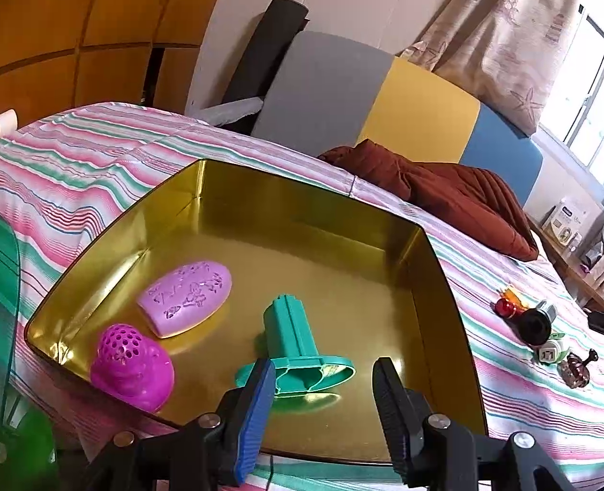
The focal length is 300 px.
Q: Depth comparison between the spot at x=420, y=340 and the spot at x=105, y=237: which is farther?
A: The spot at x=420, y=340.
Q: What is the distance between the camera and the spot at x=313, y=254? (in cm) Roughly is fine. Don't use digits.
A: Thirty-two centimetres.
Q: Tell me which of the spot at x=227, y=255 and the spot at x=411, y=411 is more distant from the lens.
A: The spot at x=227, y=255.
Q: What's the camera's distance to the spot at x=441, y=280? (in cm) Roughly is fine. Don't use digits.
A: Twenty-six centimetres.
Q: How far away from the viewer does the spot at x=175, y=416 sit? (in cm) Roughly is fine. Don't use digits.
A: Fifteen centimetres.
